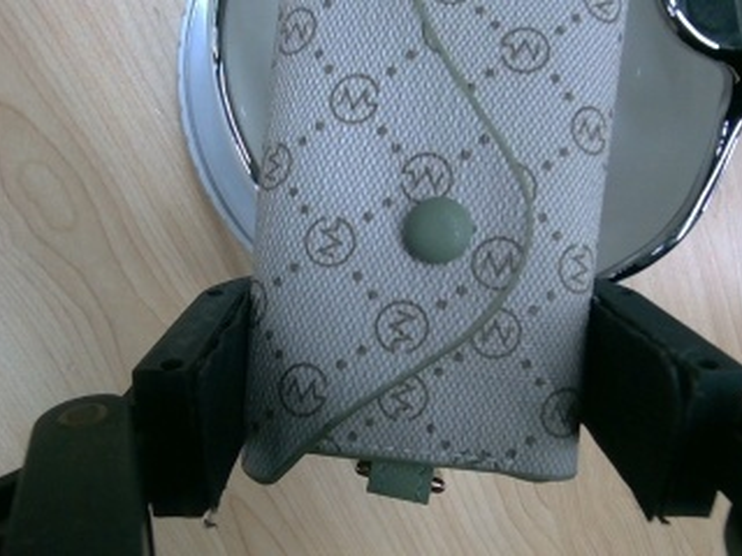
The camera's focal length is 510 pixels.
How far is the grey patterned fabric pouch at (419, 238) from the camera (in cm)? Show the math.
Real size ≈ 5.4 cm
Edges: (258, 227), (591, 251)
Apparent size = √((591 - 258)² + (251 - 227)²) = 334 px
Depth = focal length × real size / apparent size = 510 × 5.4 / 334 = 8.2 cm
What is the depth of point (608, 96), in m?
0.079
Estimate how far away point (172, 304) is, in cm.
18.6
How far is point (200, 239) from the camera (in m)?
0.185
